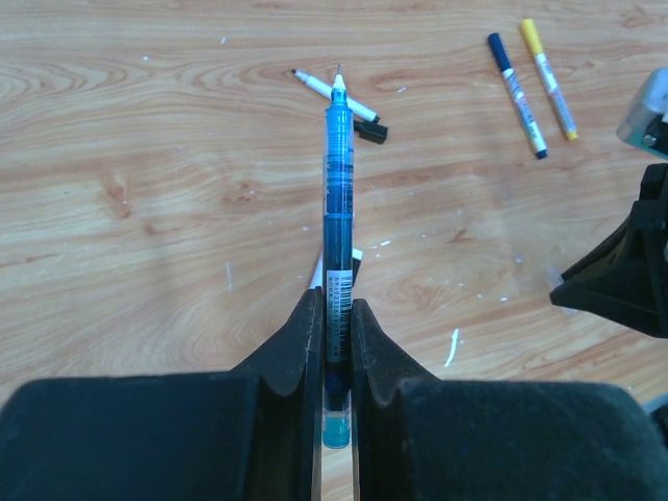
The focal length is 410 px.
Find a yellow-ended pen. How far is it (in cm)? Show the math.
Position in the image: (550, 84)
Opposite edges: (525, 20), (573, 139)
Size in the image = √((573 − 525)² + (139 − 20)²) = 128 px
True size ≈ 14.2 cm
Distance = focal length × true size ÷ size in the image = 410 × 14.2 ÷ 128 = 45.5 cm
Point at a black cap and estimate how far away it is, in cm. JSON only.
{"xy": [370, 130], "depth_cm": 35.4}
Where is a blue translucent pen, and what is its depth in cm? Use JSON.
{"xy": [337, 162], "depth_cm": 12.6}
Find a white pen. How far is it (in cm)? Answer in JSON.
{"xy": [318, 86], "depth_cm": 35.2}
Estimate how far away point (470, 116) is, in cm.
40.4
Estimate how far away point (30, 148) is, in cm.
28.2
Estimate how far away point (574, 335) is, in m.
0.39
